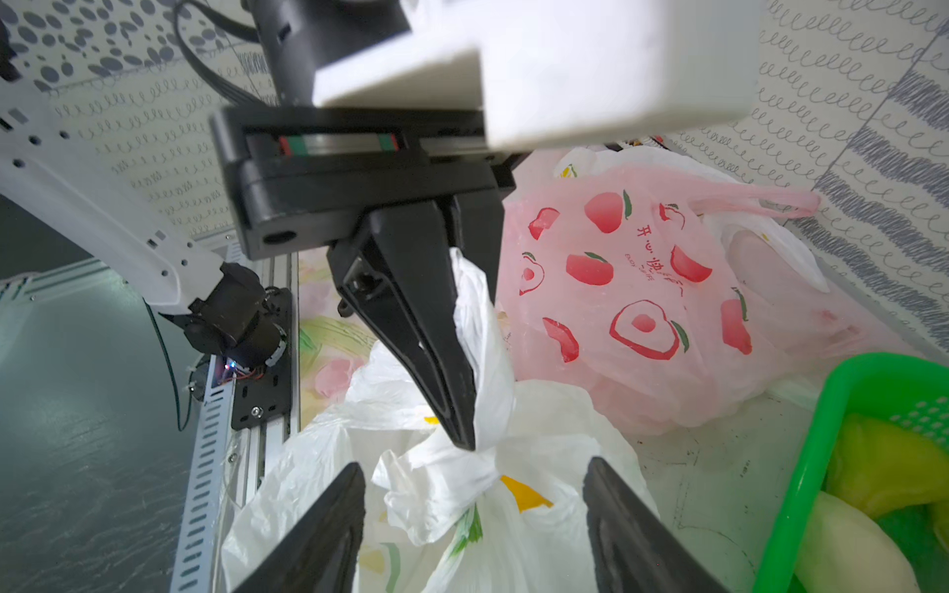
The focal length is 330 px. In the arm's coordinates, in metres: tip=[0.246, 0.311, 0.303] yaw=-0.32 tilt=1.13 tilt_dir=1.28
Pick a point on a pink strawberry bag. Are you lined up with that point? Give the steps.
Pink strawberry bag: at (637, 319)
Going straight down, the gripper lands at: (476, 494)
Offset right in the picture ≈ 0.157 m
Offset up in the picture ≈ 0.170 m
Picture right, in the arm's axes = (cos(yaw), sin(yaw)) = (cos(-0.32), sin(-0.32)) = (0.949, -0.315)
Picture up, in the arm's axes = (-sin(yaw), cos(yaw)) = (0.315, 0.949)
Move = offset right * picture right + offset up * picture up = 0.157 * (0.949, -0.315) + 0.170 * (0.315, 0.949) = (0.203, 0.112) m
New position = tip + move = (0.246, 0.311) + (0.203, 0.112) = (0.449, 0.423) m
Length of the move = sqrt(0.203^2 + 0.112^2) = 0.232 m
Lined up (within 0.02 m)? 0.232 >= 0.02, so no
